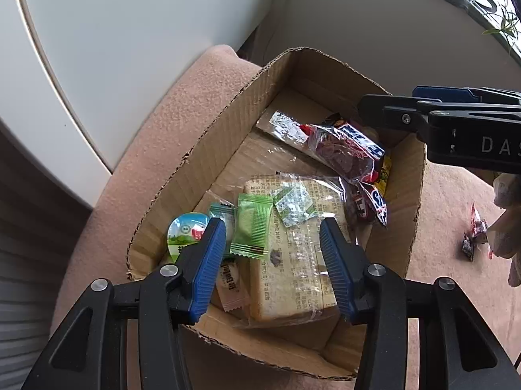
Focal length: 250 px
Operator: Can you estimate how long the green packet is? Use inches. Tell me briefly.
Robot: It comes to about 1.8 inches.
Operator: Please tell me whether the green packet or the pink blanket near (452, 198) is farther from the camera. Tell me briefly.
Robot: The pink blanket is further away.
Operator: Tell me the distance between the green packet near (251, 228) and the wrapped bread slice near (297, 246). Use inches. Tell me briefly.
Robot: Close to 1.3 inches.
Operator: depth from camera for the wrapped bread slice
Use inches. Tell me briefly.
Robot: About 6.3 inches from the camera.
